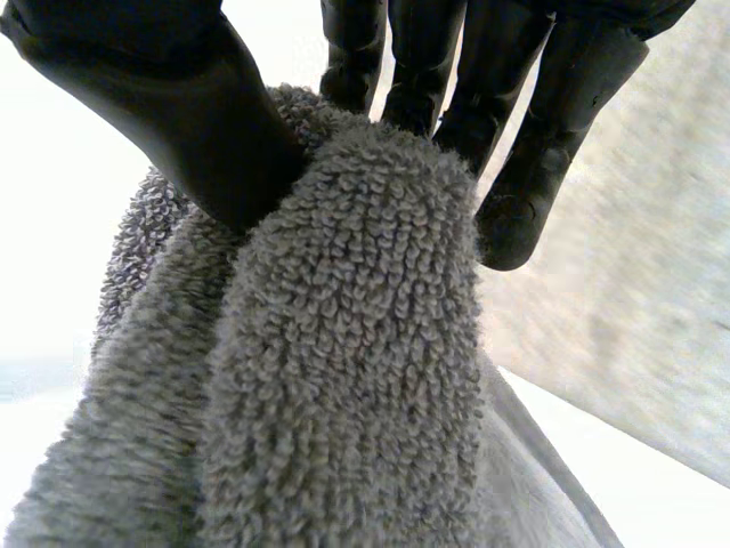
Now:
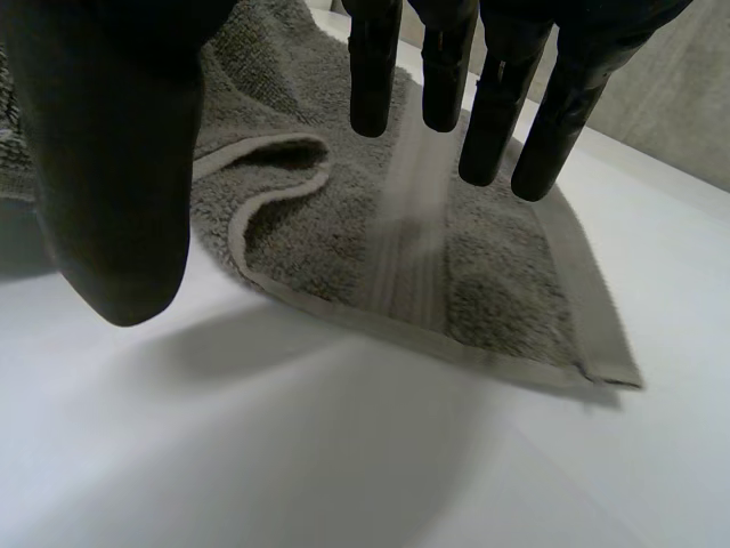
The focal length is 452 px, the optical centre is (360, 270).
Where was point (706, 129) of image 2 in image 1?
[623, 389]
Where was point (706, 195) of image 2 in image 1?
[639, 461]
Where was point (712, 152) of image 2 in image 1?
[633, 410]
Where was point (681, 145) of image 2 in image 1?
[605, 401]
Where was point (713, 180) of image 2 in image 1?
[640, 437]
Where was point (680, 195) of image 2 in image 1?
[617, 469]
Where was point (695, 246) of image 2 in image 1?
out of view
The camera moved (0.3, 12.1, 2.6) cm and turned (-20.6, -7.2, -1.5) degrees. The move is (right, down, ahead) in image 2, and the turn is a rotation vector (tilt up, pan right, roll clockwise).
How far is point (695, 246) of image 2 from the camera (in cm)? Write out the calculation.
Same point in image 1: out of view, so can't triangulate
Depth ≈ 34.8 cm
